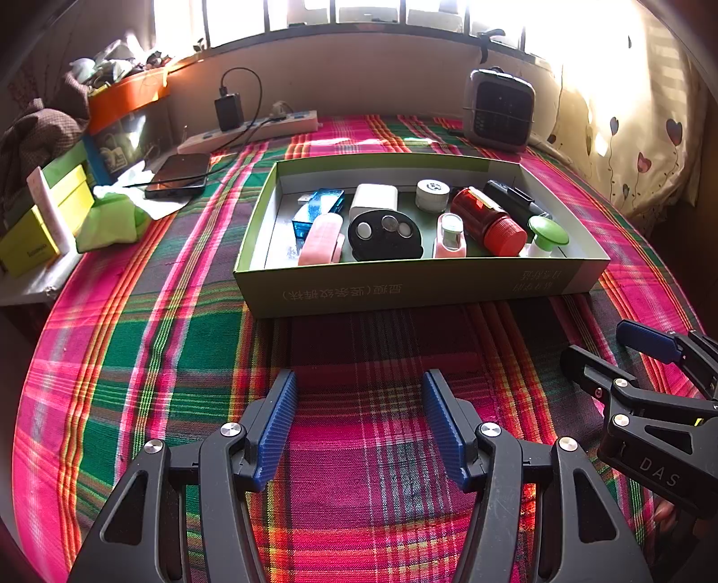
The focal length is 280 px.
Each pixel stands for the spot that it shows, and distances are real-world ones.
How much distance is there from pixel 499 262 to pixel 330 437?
11.6cm

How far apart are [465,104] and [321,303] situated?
0.404 m

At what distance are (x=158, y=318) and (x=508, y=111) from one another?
0.496 m

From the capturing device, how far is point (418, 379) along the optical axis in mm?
126

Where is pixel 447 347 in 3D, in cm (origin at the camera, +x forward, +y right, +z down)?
(13.6, 4.6, 2.2)

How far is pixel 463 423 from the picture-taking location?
0.255 ft

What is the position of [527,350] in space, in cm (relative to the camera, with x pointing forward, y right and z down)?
(13.3, 9.5, 2.5)

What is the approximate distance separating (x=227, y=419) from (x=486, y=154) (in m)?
0.425

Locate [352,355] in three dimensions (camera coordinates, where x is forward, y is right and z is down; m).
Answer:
(0.135, -0.003, 0.025)

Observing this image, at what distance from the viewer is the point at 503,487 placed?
1.98 inches

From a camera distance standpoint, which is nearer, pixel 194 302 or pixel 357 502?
pixel 357 502

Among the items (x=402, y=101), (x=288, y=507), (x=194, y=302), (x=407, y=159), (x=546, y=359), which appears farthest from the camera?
(x=402, y=101)

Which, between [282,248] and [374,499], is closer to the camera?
[374,499]

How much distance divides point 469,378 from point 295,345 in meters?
0.090

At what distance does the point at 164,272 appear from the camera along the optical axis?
179 millimetres

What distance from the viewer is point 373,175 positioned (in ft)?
0.748

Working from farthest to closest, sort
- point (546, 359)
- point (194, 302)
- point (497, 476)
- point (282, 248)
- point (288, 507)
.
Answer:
point (282, 248) > point (194, 302) > point (546, 359) > point (288, 507) > point (497, 476)

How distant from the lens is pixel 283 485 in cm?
9.4

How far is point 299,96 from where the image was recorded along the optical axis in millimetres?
448

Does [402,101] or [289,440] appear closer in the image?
[289,440]

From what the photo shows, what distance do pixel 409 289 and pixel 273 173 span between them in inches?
6.01

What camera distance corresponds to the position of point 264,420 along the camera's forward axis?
8.1 cm

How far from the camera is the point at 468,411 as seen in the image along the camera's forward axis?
0.276 ft
